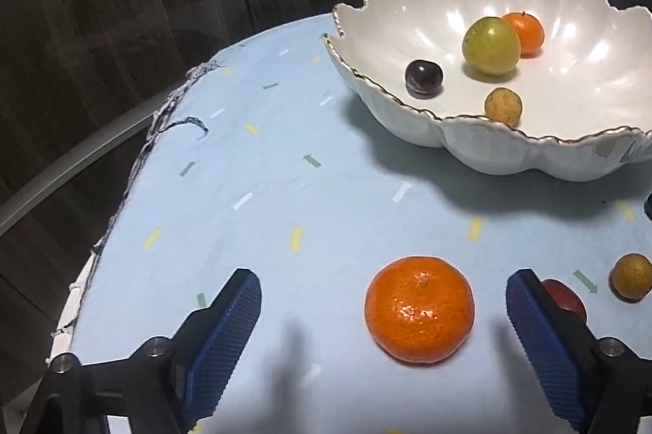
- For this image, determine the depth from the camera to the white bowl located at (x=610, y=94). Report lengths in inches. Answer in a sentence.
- The white bowl located at (x=610, y=94) lies at roughly 10.1 in from the camera.
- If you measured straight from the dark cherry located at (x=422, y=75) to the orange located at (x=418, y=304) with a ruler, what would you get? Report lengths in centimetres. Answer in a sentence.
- A straight line from the dark cherry located at (x=422, y=75) to the orange located at (x=418, y=304) would be 17.9 cm long.
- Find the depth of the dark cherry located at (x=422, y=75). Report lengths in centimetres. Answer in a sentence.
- From the viewpoint of this photo, the dark cherry located at (x=422, y=75) is 25.9 cm away.
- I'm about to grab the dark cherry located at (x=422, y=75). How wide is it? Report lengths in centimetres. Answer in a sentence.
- The physical width of the dark cherry located at (x=422, y=75) comes out to 2.8 cm.
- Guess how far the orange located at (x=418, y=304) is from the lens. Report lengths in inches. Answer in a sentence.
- The distance from the camera to the orange located at (x=418, y=304) is 5.0 in.
